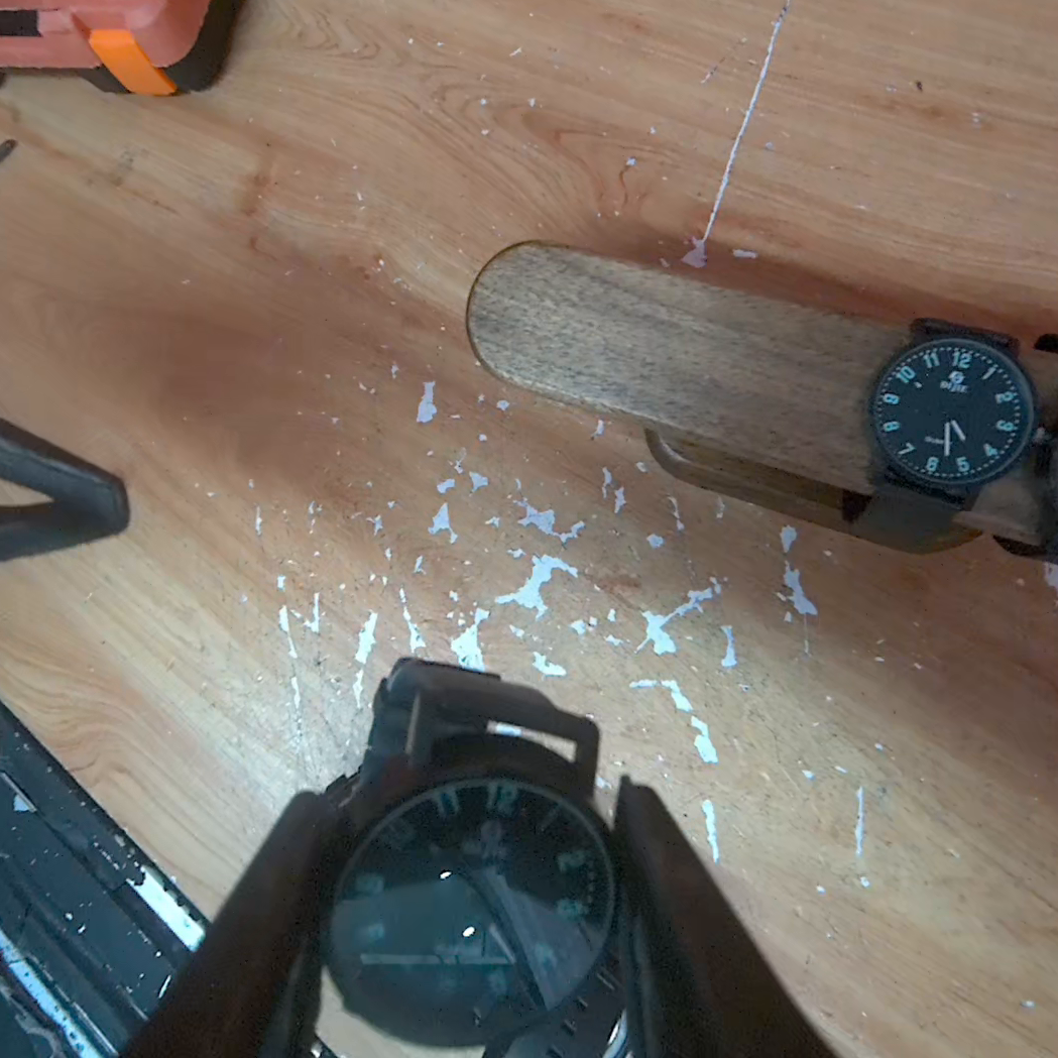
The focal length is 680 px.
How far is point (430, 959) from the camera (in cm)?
7.9
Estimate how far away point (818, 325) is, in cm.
20.3
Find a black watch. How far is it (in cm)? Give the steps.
Position in the image: (473, 902)
Endpoints: (349, 852), (616, 867)
Apparent span = sqrt((616 - 349)^2 + (867 - 852)^2) = 267 px
True span ≈ 3.2 cm
Distance = focal length * true span / apparent span = 680 * 3.2 / 267 = 8.1 cm
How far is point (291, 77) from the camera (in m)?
0.402
